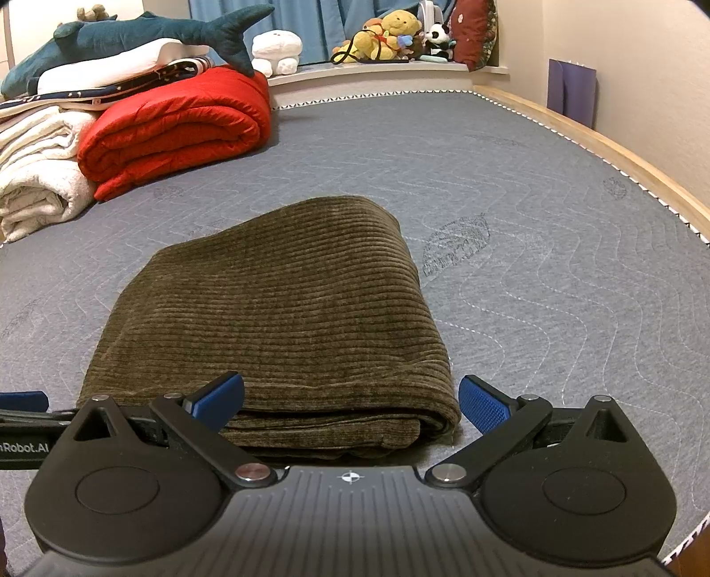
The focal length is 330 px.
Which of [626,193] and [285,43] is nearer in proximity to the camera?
[626,193]

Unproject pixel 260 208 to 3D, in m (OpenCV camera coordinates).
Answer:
(-0.168, -0.167, 0.569)

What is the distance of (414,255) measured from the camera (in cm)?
41.4

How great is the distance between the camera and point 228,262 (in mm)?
287

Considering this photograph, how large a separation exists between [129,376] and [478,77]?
5.442 feet

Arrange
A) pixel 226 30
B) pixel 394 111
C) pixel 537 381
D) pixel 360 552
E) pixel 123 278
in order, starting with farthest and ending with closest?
pixel 394 111 > pixel 226 30 > pixel 123 278 > pixel 537 381 > pixel 360 552

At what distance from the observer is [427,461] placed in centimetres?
21.4

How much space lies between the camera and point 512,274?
36.9 centimetres

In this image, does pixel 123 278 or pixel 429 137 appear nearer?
pixel 123 278

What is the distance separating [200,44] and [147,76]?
8.37 inches

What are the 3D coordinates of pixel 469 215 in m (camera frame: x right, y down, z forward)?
(0.176, -0.131, 0.474)

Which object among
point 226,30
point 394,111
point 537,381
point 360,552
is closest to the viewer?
point 360,552

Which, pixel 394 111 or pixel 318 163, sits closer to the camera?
pixel 318 163

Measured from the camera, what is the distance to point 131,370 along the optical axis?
21.2 centimetres

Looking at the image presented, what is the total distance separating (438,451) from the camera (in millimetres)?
221

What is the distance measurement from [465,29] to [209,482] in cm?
171.0

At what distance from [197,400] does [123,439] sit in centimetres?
3.6

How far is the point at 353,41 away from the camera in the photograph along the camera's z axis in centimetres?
125.4

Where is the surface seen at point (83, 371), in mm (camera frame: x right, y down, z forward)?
(-358, 93, 325)

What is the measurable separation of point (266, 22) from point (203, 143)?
136.2cm

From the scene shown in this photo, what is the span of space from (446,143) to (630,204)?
46.0cm

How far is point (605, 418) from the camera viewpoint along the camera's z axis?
0.234 feet

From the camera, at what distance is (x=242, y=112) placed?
2.475 ft
